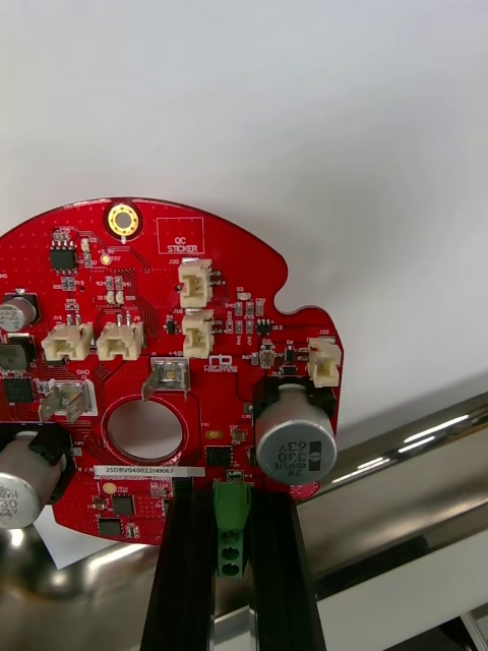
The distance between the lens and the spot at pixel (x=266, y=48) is 0.097 meters.
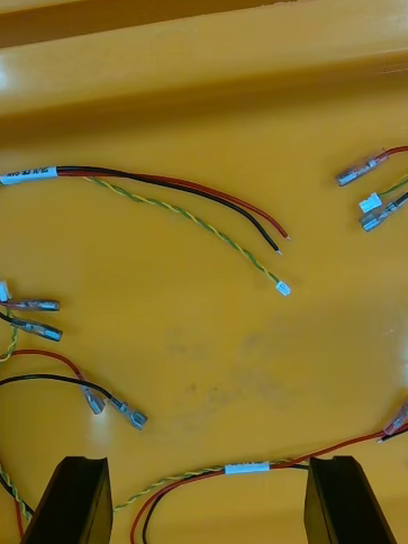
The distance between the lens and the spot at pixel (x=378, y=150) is 0.176 meters.
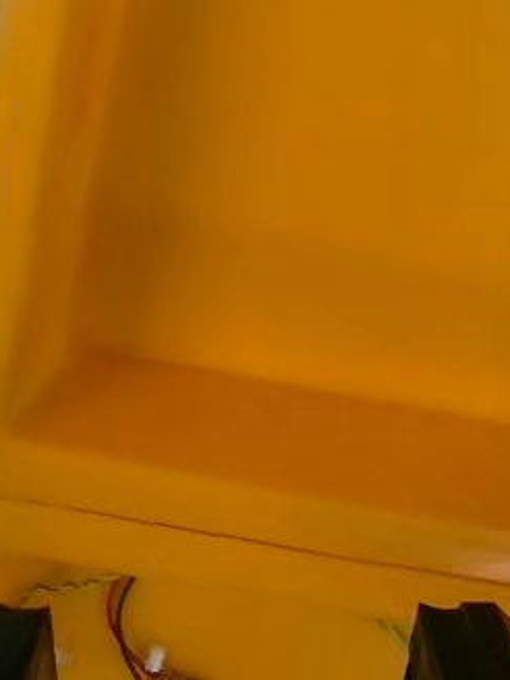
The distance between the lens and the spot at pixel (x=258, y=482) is 0.220 meters.
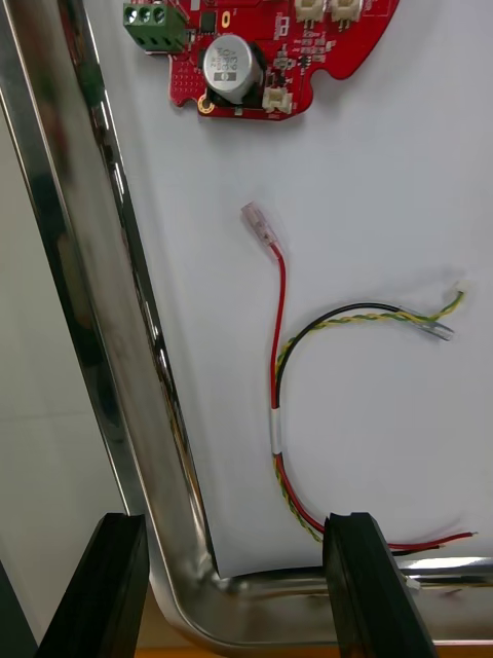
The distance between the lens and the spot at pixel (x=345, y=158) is 0.144 meters.
